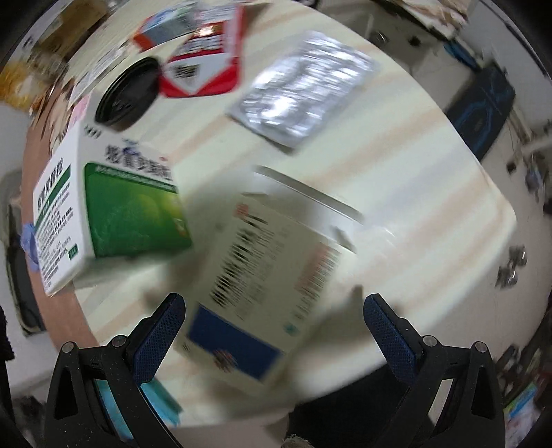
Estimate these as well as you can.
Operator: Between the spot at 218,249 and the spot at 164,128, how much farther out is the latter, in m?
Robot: 0.022
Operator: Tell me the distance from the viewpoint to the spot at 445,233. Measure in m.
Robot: 0.104
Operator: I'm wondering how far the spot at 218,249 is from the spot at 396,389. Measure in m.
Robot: 0.158
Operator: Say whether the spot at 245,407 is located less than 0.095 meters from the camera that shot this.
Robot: No
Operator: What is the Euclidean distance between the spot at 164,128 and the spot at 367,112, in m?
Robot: 0.148
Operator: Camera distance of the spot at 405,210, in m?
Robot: 0.109
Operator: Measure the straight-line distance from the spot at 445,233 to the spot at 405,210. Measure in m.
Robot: 0.034
